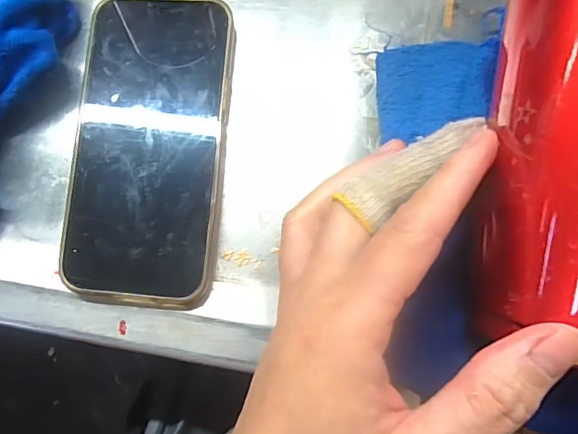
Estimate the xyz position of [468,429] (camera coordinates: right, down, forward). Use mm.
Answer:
(51, 62, 144)

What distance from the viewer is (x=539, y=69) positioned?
0.171 metres

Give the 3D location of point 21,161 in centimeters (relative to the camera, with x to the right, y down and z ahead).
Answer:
(-14.9, -3.0, 25.0)

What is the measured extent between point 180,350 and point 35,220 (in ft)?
0.355

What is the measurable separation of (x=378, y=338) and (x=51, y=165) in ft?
0.651

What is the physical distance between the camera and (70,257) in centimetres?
23.2

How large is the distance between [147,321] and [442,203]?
150 mm

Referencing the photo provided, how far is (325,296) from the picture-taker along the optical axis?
0.534ft

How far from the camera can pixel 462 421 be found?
0.477ft

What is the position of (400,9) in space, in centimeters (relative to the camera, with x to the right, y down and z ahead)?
(5.4, -10.5, 26.8)

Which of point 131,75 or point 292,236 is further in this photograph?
point 131,75

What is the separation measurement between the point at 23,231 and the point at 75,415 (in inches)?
31.19

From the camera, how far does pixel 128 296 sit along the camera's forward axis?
23.1 centimetres

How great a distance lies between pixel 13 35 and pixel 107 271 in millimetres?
123

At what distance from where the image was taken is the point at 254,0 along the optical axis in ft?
0.864

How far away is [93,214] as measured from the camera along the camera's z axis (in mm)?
235

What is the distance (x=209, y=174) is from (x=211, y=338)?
0.082 meters

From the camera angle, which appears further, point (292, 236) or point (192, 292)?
point (192, 292)

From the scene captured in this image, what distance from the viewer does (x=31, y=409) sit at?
0.877m

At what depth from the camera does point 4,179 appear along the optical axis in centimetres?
24.8
